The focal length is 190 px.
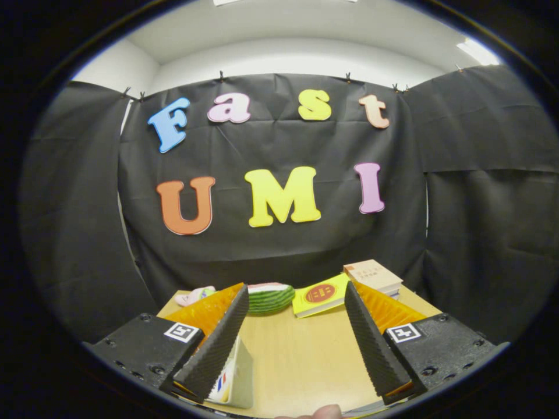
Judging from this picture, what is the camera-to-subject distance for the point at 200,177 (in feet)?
2.625

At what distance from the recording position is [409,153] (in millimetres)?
876

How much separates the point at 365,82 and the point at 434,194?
3.024ft

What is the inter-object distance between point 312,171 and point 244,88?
0.653 metres

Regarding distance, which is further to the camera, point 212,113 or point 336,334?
point 212,113

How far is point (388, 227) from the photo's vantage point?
90.5 centimetres

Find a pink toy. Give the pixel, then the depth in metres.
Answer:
[193, 295], 0.541 metres

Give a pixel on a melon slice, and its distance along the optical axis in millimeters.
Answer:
[269, 297], 564 millimeters

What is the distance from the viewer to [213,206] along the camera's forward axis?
81.4 centimetres

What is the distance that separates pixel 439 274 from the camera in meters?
0.773

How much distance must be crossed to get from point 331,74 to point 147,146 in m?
1.150

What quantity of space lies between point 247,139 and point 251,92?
34.0 cm

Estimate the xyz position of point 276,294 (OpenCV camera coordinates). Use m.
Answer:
(-0.017, 0.331, 0.577)

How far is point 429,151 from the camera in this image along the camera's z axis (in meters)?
0.790

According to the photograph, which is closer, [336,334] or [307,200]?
[336,334]

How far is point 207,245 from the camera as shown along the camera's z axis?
81.5cm

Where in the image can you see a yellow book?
(321, 295)

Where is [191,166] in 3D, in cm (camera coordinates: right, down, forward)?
(-41.9, -22.9, 79.3)

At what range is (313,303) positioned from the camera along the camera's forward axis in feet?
1.773
